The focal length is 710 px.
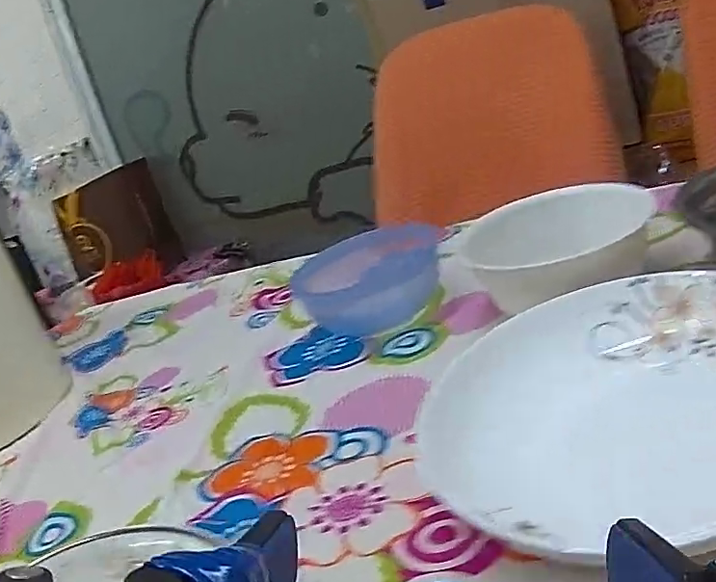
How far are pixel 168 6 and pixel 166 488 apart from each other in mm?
1540

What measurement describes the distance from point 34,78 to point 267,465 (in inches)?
75.15

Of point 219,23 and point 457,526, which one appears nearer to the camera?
point 457,526

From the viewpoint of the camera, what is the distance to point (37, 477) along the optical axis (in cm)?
43.5

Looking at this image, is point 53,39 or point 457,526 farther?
point 53,39

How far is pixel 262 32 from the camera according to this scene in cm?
158.1

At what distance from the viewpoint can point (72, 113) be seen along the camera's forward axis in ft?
6.161

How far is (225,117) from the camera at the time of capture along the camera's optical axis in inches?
67.41

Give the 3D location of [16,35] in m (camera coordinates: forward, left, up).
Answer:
(1.830, 1.003, 0.745)

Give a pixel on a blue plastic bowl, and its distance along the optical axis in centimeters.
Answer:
[369,286], 40.8 centimeters

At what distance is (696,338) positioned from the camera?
299mm

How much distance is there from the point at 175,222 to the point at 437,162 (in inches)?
42.91

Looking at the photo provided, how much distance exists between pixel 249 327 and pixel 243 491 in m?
0.212

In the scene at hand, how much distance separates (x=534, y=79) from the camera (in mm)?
901

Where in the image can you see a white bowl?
(557, 248)

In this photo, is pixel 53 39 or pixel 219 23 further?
pixel 53 39

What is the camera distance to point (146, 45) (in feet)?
5.572

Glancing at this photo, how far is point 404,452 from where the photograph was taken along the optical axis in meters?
0.319

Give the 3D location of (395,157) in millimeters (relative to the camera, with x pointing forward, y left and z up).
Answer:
(1024, -51, 192)
